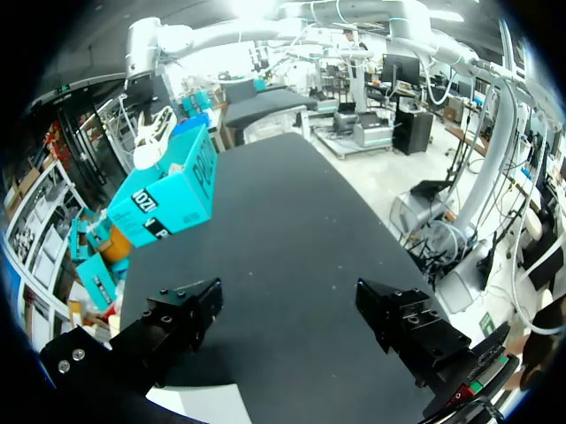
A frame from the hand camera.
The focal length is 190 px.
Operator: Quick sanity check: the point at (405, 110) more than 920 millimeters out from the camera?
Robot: yes
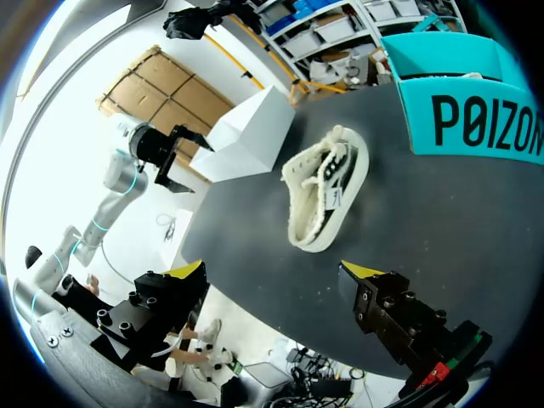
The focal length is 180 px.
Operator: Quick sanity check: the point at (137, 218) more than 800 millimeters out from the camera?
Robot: yes
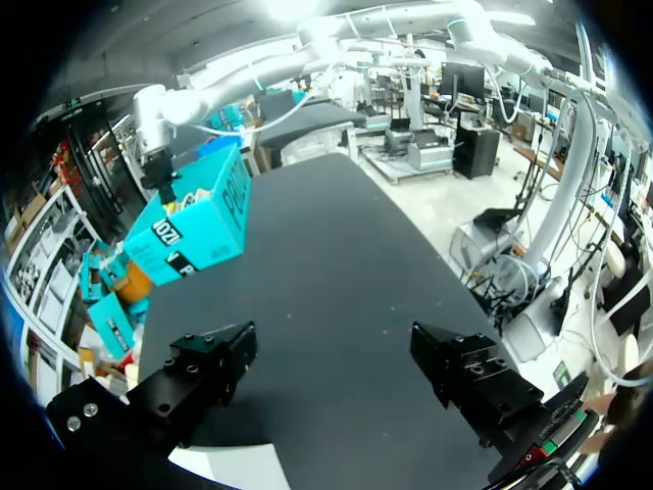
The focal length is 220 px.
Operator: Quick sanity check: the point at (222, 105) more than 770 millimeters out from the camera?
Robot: no
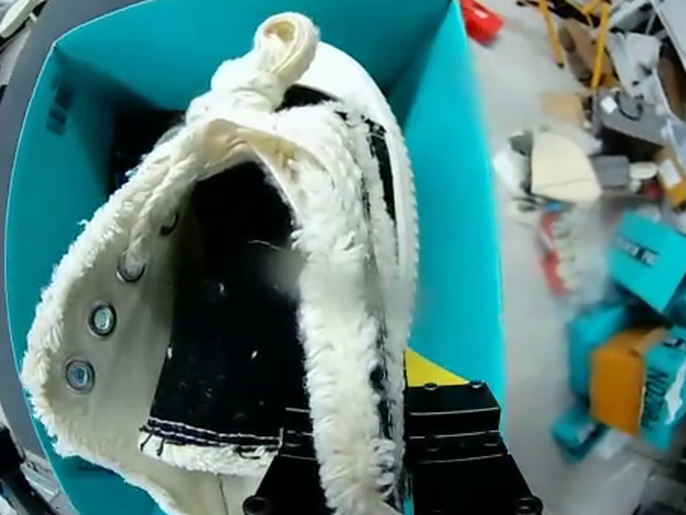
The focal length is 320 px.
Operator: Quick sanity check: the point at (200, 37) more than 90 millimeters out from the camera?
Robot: yes
